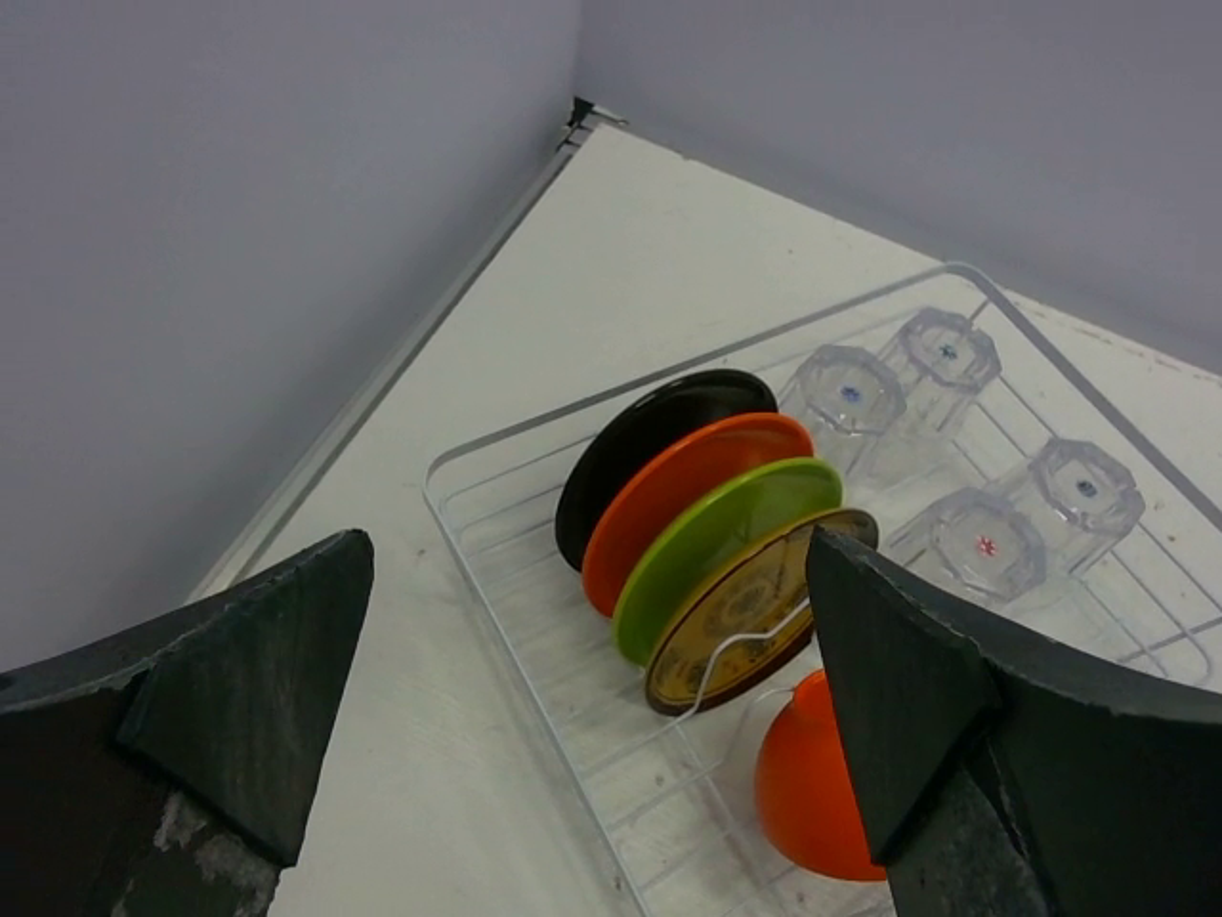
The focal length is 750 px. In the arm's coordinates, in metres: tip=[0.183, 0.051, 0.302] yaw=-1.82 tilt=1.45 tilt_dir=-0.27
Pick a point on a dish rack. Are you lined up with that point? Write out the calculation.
Dish rack: pixel (663, 784)
Spot straight below the gripper: (517, 830)
Offset right in the image ≈ 0.078 m
Offset up in the image ≈ 0.025 m
Image right, in the arm's axes = (cos(yaw), sin(yaw)) = (cos(-1.82), sin(-1.82)) = (-0.247, -0.969)
Image up, in the arm's axes = (-sin(yaw), cos(yaw)) = (0.969, -0.247)
Move = offset right × image right + offset up × image up = 0.078 × (-0.247, -0.969) + 0.025 × (0.969, -0.247) = (0.005, -0.082) m
Goal = tip + move = (0.183, 0.051) + (0.005, -0.082) = (0.188, -0.031) m
Length of the move = √(0.005² + (-0.082)²) = 0.082 m
Lined up (within 0.02 m)? 0.082 ≥ 0.02, so no
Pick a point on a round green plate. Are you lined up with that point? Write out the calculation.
Round green plate: pixel (774, 495)
Spot straight below the gripper: (517, 830)
Offset right in the image ≈ 0.111 m
Offset up in the image ≈ 0.133 m
Image right, in the arm's axes = (cos(yaw), sin(yaw)) = (cos(-1.82), sin(-1.82)) = (-0.247, -0.969)
Image up, in the arm's axes = (-sin(yaw), cos(yaw)) = (0.969, -0.247)
Move = offset right × image right + offset up × image up = 0.111 × (-0.247, -0.969) + 0.133 × (0.969, -0.247) = (0.101, -0.140) m
Goal = tip + move = (0.183, 0.051) + (0.101, -0.140) = (0.284, -0.089) m
Length of the move = √(0.101² + (-0.140)²) = 0.173 m
Lined up (within 0.02 m)? 0.173 ≥ 0.02, so no
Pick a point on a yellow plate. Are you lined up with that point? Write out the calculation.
Yellow plate: pixel (749, 597)
Spot straight below the gripper: (517, 830)
Offset right in the image ≈ 0.102 m
Offset up in the image ≈ 0.091 m
Image right, in the arm's axes = (cos(yaw), sin(yaw)) = (cos(-1.82), sin(-1.82)) = (-0.247, -0.969)
Image up, in the arm's axes = (-sin(yaw), cos(yaw)) = (0.969, -0.247)
Move = offset right × image right + offset up × image up = 0.102 × (-0.247, -0.969) + 0.091 × (0.969, -0.247) = (0.063, -0.121) m
Goal = tip + move = (0.183, 0.051) + (0.063, -0.121) = (0.246, -0.070) m
Length of the move = √(0.063² + (-0.121)²) = 0.136 m
Lined up (within 0.02 m)? 0.136 ≥ 0.02, so no
